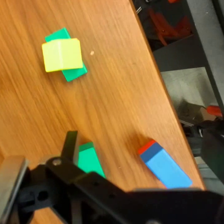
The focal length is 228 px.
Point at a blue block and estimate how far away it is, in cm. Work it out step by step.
Location: (168, 168)
Endpoints: (155, 176), (173, 159)
Size in pixels = √((173 − 155)² + (176 − 159)²) = 25 px
Physical size ≈ 3.2 cm
Distance from the camera = focal length × physical size ÷ size in pixels = 228 × 3.2 ÷ 25 = 29.2 cm
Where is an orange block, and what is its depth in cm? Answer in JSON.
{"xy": [146, 147], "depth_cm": 32.3}
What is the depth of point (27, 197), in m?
0.099
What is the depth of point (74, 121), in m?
0.322
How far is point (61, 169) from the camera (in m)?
0.104
